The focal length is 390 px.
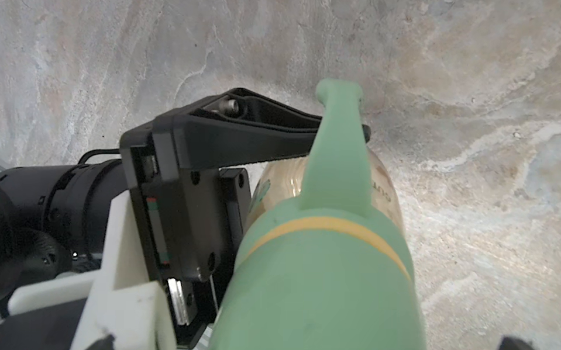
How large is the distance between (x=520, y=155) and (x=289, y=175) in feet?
0.562

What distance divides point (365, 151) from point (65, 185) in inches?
6.23

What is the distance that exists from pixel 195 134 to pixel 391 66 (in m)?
0.168

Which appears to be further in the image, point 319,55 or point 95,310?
point 319,55

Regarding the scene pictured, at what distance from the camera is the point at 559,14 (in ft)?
0.681

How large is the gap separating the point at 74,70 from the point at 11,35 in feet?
0.437

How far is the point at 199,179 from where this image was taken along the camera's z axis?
177 millimetres

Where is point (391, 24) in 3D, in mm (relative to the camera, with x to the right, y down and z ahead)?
(78, -98, 261)

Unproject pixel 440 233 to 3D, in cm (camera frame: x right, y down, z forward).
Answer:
(11.8, 3.9, 28.2)

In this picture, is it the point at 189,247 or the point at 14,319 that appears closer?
the point at 14,319

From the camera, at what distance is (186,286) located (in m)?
0.187

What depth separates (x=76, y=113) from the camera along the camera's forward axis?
1.607 ft

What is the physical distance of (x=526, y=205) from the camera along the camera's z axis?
0.245 metres

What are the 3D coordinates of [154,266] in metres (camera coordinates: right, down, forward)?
(-0.054, 0.036, 0.181)

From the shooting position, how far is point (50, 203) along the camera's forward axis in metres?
0.206

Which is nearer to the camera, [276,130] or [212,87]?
[276,130]

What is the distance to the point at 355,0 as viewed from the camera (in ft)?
0.887

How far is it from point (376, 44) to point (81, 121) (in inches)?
14.81

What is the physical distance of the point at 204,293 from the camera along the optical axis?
19.0 cm

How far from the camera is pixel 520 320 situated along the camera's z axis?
0.875 ft

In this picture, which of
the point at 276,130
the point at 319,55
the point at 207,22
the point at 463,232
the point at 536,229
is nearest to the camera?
the point at 276,130

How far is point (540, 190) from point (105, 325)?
0.248 m

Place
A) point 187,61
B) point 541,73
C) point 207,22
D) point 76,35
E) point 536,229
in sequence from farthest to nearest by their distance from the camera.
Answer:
point 76,35
point 187,61
point 207,22
point 536,229
point 541,73
